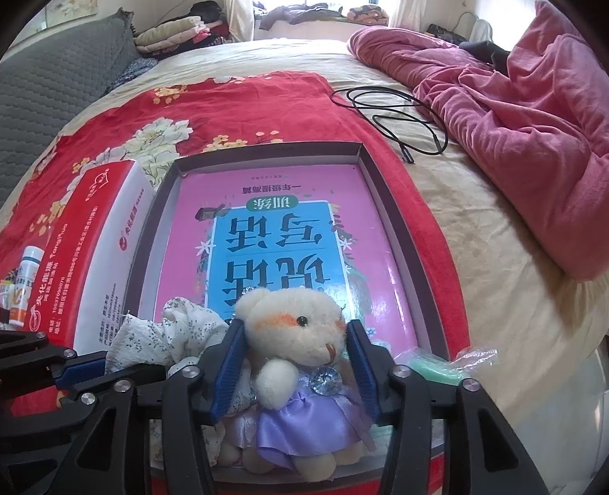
Which is the more distant of the plush bear near <291, 339> and the surface at <362, 264>?
(A) the surface at <362, 264>
(B) the plush bear near <291, 339>
Answer:
(A) the surface at <362, 264>
Which is the more distant of the surface at <330, 172> and the shallow tray near <391, 226>?
(A) the surface at <330, 172>
(B) the shallow tray near <391, 226>
Answer:
(A) the surface at <330, 172>
Which is the more distant of the glossy pink book near <272, 237> and the surface at <100, 321>?
(A) the glossy pink book near <272, 237>
(B) the surface at <100, 321>
Answer:
(A) the glossy pink book near <272, 237>
